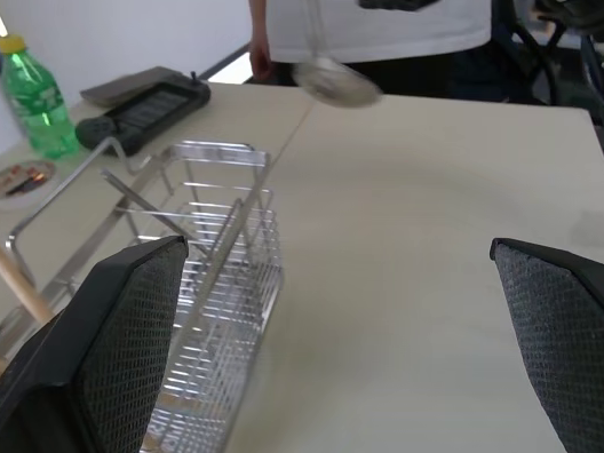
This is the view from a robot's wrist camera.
Query: camera to point (297, 350) longer than camera to point (583, 387)?
Result: yes
Query: Give me the range from the camera to point (259, 275). (in centimetres) Just the number.
Result: 37.0
Query: From this vantage point, how far off is point (156, 257) (centimetres)? Just the number.
Result: 8.4
Query: Tell me which of point (271, 240) and point (227, 443) sits nearer to the lens.
Result: point (227, 443)
